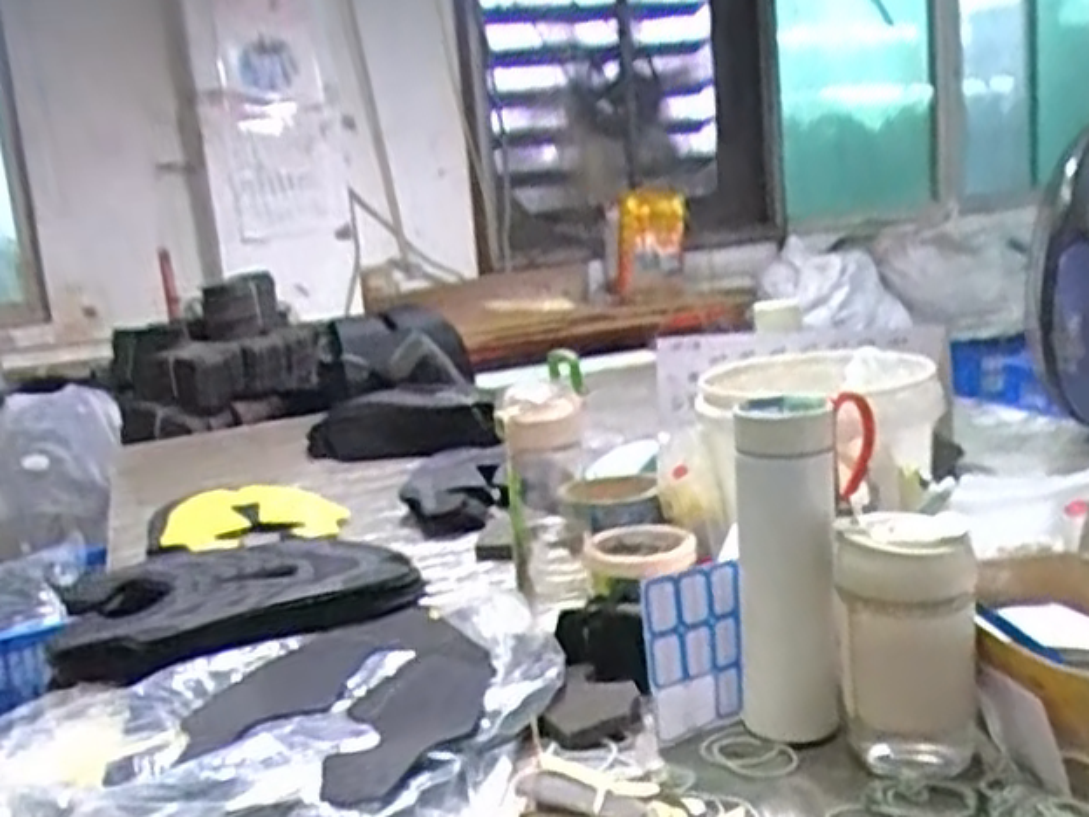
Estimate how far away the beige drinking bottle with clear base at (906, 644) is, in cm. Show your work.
Edge pixels: (906, 512), (906, 776)
Real size ≈ 16.5 cm
Size in pixels = 776 - 512 = 264 px
Focal length ≈ 1120 px
Distance from the camera = focal length × real size / size in pixels = 1120 × 16.5 / 264 = 70.0 cm
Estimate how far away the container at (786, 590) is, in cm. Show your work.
Edge pixels: (782, 396), (793, 744)
Real size ≈ 23.2 cm
Size in pixels = √((793 - 782)² + (744 - 396)²) = 348 px
Distance from the camera = focal length × real size / size in pixels = 1120 × 23.2 / 348 = 74.7 cm
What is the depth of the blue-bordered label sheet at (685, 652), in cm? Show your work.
Edge pixels: (690, 568), (697, 733)
Real size ≈ 11.5 cm
Size in pixels = √((697 - 690)² + (733 - 568)²) = 165 px
Distance from the camera = focal length × real size / size in pixels = 1120 × 11.5 / 165 = 78.1 cm
